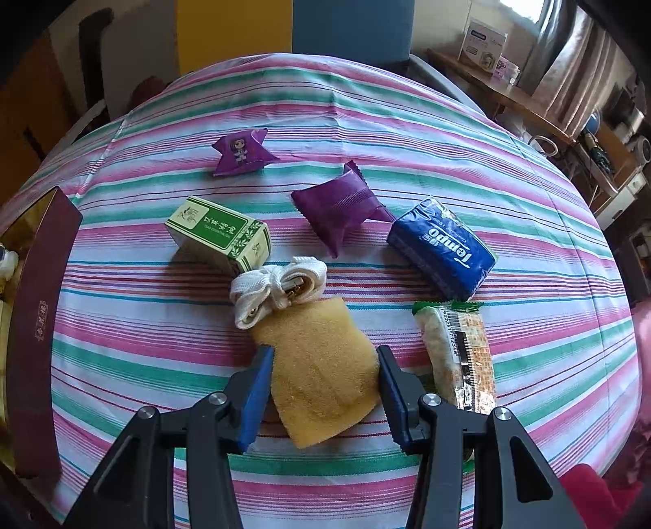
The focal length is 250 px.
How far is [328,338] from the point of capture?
0.113 meters

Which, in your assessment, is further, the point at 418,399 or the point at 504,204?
the point at 504,204

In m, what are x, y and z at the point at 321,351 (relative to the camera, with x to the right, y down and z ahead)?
(-0.001, 0.030, 0.110)

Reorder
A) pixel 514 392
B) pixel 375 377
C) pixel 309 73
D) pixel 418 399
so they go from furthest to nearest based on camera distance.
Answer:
pixel 309 73 → pixel 514 392 → pixel 375 377 → pixel 418 399

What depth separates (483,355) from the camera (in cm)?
12.3

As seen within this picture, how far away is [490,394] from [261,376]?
125 millimetres

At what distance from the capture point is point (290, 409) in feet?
0.329

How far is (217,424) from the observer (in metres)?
0.062

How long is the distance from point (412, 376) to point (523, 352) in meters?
0.136

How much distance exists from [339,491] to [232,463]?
0.062m

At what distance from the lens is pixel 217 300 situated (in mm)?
151

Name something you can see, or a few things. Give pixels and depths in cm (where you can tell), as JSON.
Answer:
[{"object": "clear-wrapped snack bar", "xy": [455, 353]}, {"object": "coiled white woven strap", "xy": [276, 289], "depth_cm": 11.8}, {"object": "blue tissue pack", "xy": [440, 247], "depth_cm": 15.0}, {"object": "plain purple crimped sachet", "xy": [340, 206], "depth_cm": 15.6}]

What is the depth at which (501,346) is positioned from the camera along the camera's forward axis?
0.148 metres

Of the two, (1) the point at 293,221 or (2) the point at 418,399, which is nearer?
(2) the point at 418,399

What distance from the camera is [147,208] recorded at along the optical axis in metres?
0.182

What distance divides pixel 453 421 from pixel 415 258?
11.9cm

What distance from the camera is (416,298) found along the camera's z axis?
0.162 metres

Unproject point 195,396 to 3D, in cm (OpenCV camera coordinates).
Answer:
(-7.6, 6.6, 12.4)
